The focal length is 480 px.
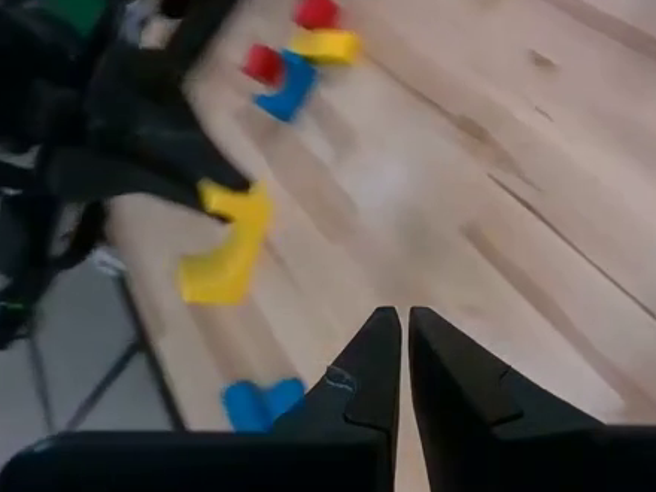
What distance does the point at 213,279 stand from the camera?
0.241m

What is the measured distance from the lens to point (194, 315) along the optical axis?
510 mm

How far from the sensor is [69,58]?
22.3cm

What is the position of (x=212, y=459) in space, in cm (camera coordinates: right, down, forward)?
(-0.8, 1.5, 3.4)

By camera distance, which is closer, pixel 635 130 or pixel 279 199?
pixel 635 130

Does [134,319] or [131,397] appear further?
[131,397]

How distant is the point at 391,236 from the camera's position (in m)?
0.381

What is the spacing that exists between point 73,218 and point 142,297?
330mm

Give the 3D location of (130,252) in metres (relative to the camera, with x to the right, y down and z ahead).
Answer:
(-0.242, 0.008, 0.616)

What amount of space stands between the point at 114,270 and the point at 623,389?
56.9cm

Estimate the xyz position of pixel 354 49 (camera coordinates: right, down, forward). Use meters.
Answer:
(0.024, -0.179, 0.441)

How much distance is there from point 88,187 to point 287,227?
0.235m

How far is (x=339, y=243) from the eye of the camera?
0.412 metres

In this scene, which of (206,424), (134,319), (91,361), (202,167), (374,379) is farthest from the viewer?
(91,361)

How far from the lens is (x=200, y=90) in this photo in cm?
59.7

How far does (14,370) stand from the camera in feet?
8.634

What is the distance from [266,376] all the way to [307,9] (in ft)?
1.118

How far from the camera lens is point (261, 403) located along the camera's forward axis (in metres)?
0.406

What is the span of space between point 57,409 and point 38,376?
0.289 m

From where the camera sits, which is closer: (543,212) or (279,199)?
(543,212)

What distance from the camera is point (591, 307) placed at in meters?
0.281

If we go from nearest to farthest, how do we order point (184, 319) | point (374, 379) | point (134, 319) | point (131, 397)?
point (374, 379) → point (184, 319) → point (134, 319) → point (131, 397)

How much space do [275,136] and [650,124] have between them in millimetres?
330
